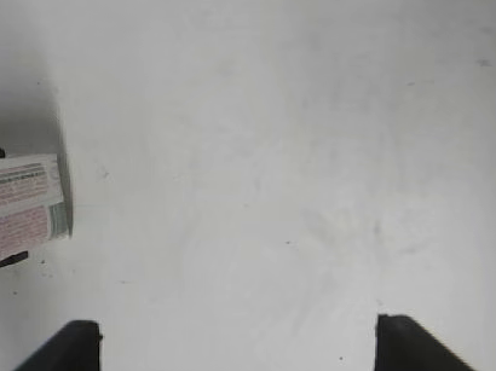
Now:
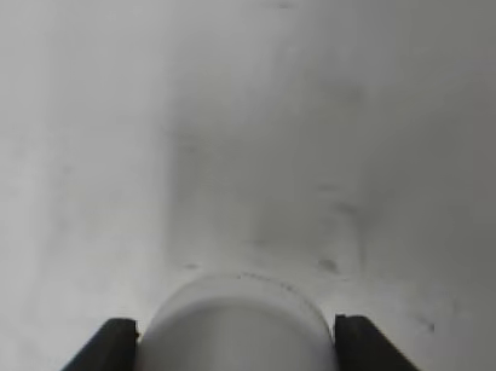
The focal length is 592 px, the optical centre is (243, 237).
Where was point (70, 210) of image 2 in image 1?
[370, 65]
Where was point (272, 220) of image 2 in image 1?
[476, 44]
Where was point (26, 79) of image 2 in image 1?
[346, 5]
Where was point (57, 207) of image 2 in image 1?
[363, 65]
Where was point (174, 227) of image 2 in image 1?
[424, 61]
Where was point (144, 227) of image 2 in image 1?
[408, 65]
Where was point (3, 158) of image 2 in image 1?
[335, 47]
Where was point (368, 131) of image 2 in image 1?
out of view
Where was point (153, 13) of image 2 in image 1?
out of view
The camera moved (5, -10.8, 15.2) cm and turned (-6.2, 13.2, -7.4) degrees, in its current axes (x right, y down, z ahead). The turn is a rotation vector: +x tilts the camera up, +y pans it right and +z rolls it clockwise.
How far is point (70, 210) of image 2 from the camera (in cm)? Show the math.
Same point in image 1: (370, 65)
Lens distortion: small
Corrected for the turn = (370, 65) rotated by (6.2, -13.2, 7.4) degrees = (259, 8)
Shift in y = 8 - 210 = -202 px
Pixels from centre = 8 - 237 = -229 px
Depth = (focal length * move down - pixels from centre * move ahead) / shift = (592 * (-10.8) - (-229) * 15.2) / (-202) = (-6393.6 - (-3480.8)) / (-202) = -2912.8 / (-202) = 14.4 cm
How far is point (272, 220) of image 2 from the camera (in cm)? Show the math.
Same point in image 1: (476, 44)
Lens distortion: small
Corrected for the turn = (476, 44) rotated by (6.2, -13.2, 7.4) degrees = (361, 8)
Shift in y = 8 - 220 = -212 px
Pixels from centre = 8 - 237 = -229 px
Depth = (focal length * move down - pixels from centre * move ahead) / shift = (592 * (-10.8) - (-229) * 15.2) / (-212) = (-6393.6 - (-3480.8)) / (-212) = -2912.8 / (-212) = 13.7 cm
